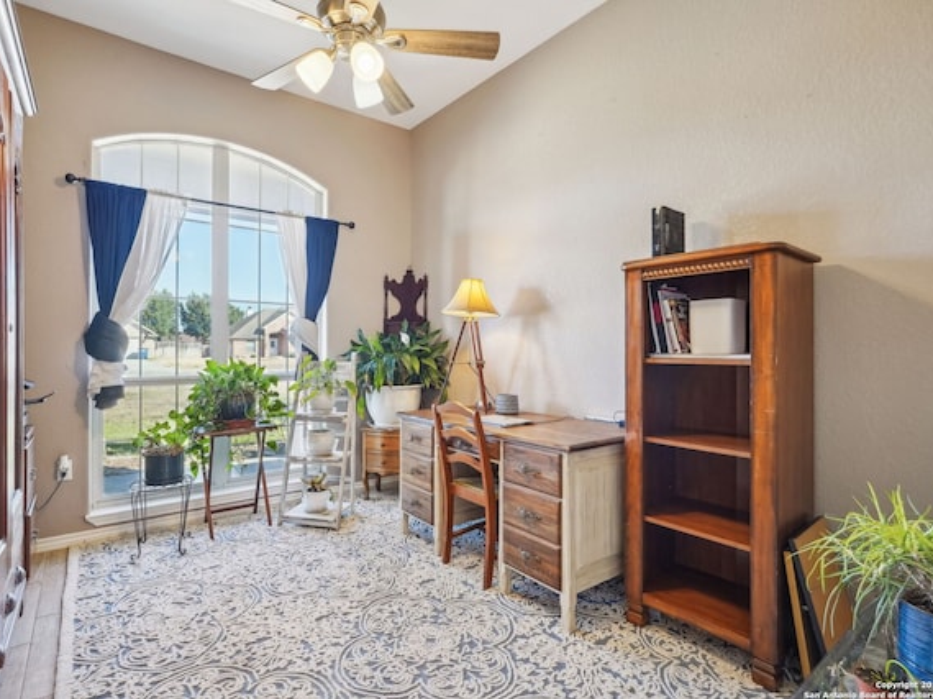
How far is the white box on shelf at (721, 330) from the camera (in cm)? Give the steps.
Opposite edges: (688, 325), (746, 325)
Real size ~ 23.4 cm
Size in the image = 746 - 688 = 58 px
Focal length ~ 480 px
Depth = focal length * real size / size in the image = 480 * 23.4 / 58 = 193.7 cm
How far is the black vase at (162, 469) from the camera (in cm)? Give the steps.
Opposite edges: (144, 469), (184, 469)
Real size ~ 24.6 cm
Size in the image = 184 - 144 = 40 px
Depth = focal length * real size / size in the image = 480 * 24.6 / 40 = 295.2 cm
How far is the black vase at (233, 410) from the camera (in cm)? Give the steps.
Opposite edges: (218, 409), (252, 407)
Real size ~ 22.2 cm
Size in the image = sqrt((252 - 218)**2 + (409 - 407)**2) = 34 px
Depth = focal length * real size / size in the image = 480 * 22.2 / 34 = 313.4 cm
